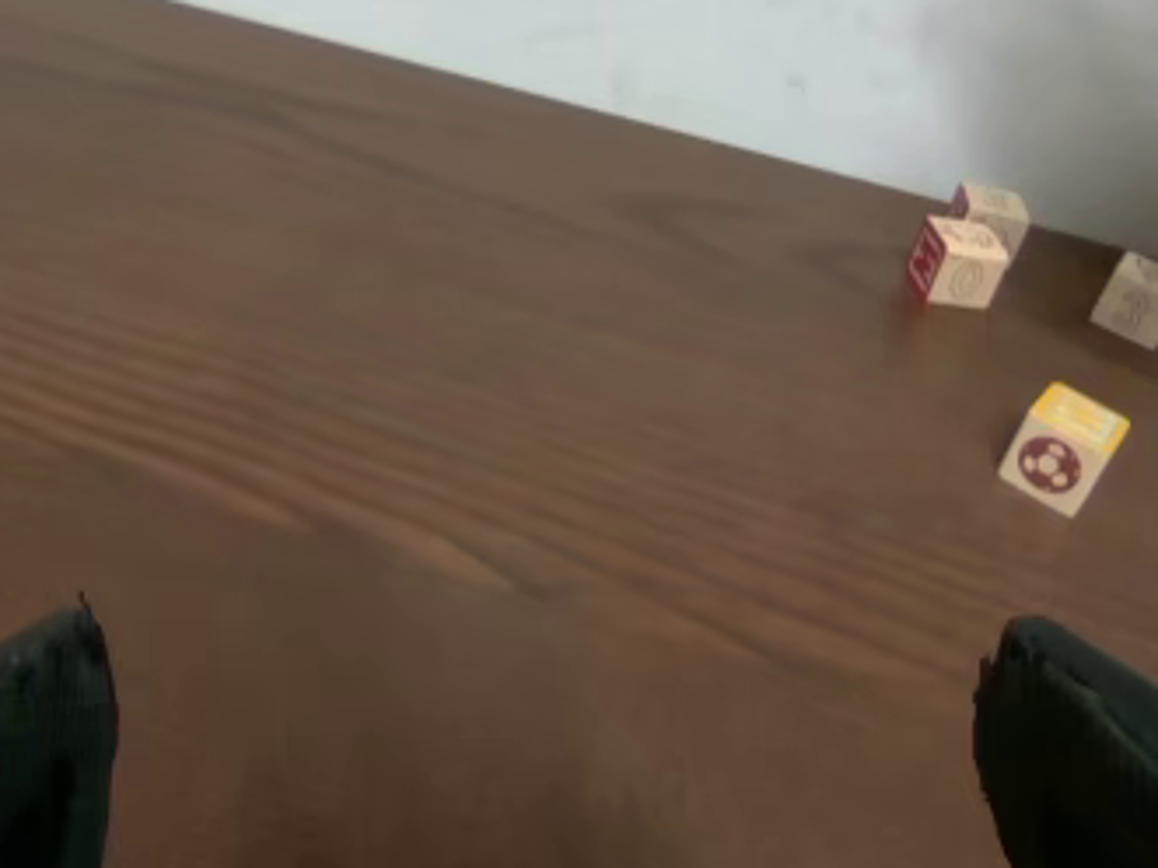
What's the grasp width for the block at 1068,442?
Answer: 3 centimetres
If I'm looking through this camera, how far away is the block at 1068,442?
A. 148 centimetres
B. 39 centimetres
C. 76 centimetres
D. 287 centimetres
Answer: B. 39 centimetres
